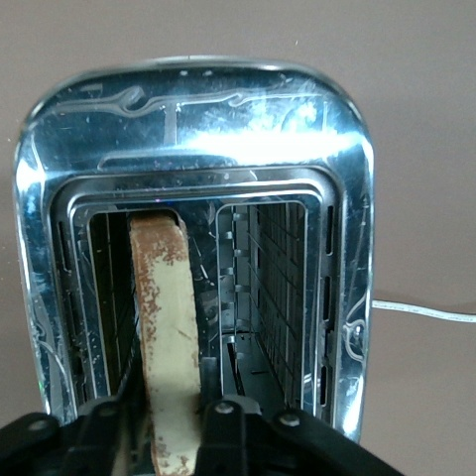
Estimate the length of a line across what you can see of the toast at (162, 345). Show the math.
Actual span ≈ 1.9 cm
Opposite edges: (141, 347), (197, 342)
Span in the image = sqrt((197 - 141)^2 + (347 - 342)^2) = 56 px
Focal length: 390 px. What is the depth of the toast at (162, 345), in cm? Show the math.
Distance = focal length * actual span / span in the image = 390 * 1.9 / 56 = 13.2 cm
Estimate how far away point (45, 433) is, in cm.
10.8
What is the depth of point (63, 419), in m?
0.176
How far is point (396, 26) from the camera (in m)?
0.305
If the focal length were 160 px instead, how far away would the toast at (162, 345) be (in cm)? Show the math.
Distance = focal length * actual span / span in the image = 160 * 1.9 / 56 = 5.4 cm
